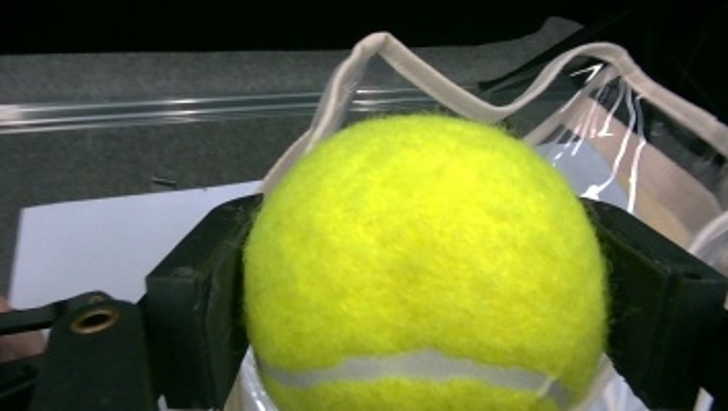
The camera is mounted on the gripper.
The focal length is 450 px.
(1) Find the depth of the spot at pixel (5,225). [m]
Solution: 1.048
(2) How far away does the spot at pixel (284,362) sit from the point where this was shot, in m?
Solution: 0.069
(3) Guess how far the spot at pixel (463,196) is from the lens. [m]
Solution: 0.066
(4) How far is the spot at pixel (280,99) to the spot at pixel (580,338), in m?
Solution: 1.299
(5) What's the camera's distance to the spot at pixel (482,313), in m?
Solution: 0.061
(6) Tell me how far into the scene the yellow tennis ball at (424,286) sits, measured from the camera. [m]
Solution: 0.062
(7) the spot at pixel (580,338) further than 0.029m from cam
Solution: Yes
